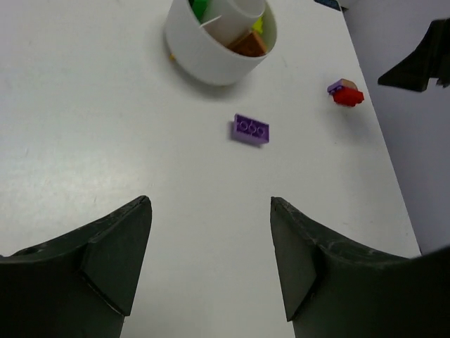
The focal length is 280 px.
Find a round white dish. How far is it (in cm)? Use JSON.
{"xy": [211, 59], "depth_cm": 35.9}
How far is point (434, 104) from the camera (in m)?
0.616
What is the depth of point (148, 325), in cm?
30.6
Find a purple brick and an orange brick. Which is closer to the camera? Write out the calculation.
Purple brick: pixel (250, 130), depth ~ 43.3 cm
Orange brick: pixel (247, 44), depth ~ 36.8 cm
Comparison: 36.8 < 43.3
Closer to the camera: orange brick
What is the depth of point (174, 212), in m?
0.355
